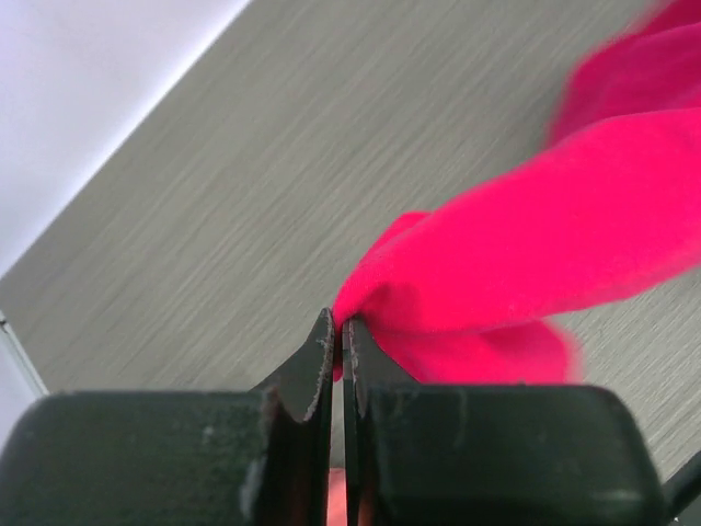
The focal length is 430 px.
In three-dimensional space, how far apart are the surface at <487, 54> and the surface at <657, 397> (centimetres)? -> Roughly 38.2 cm in a straight line.
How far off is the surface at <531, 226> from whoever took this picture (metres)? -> It's 0.193 m away.
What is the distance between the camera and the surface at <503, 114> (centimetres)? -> It's about 45.6 cm away.
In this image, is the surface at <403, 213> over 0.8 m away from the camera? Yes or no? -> No
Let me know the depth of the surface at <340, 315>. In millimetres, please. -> 141 mm.
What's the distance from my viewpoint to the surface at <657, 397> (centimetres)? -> The depth is 37.3 cm.
